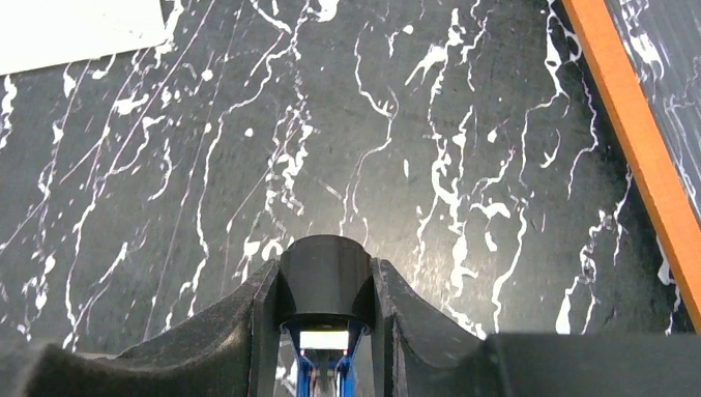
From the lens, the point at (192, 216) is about 27.8 centimetres away.
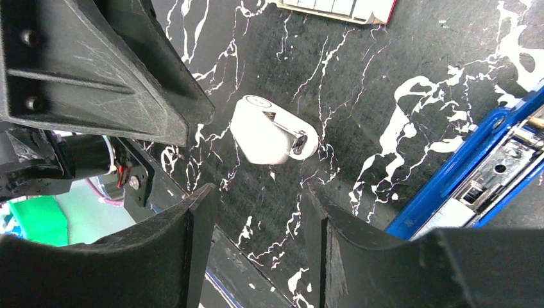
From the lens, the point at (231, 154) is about 26.3 centimetres away.
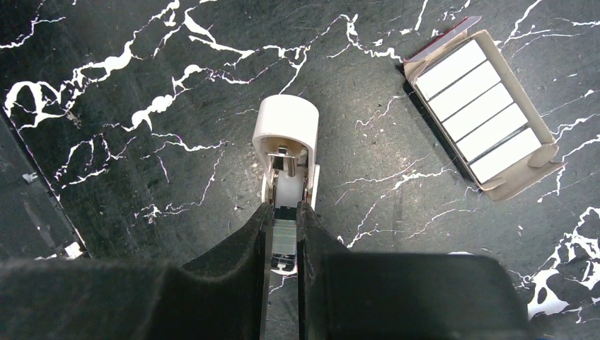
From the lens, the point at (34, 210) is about 19.4 centimetres away.
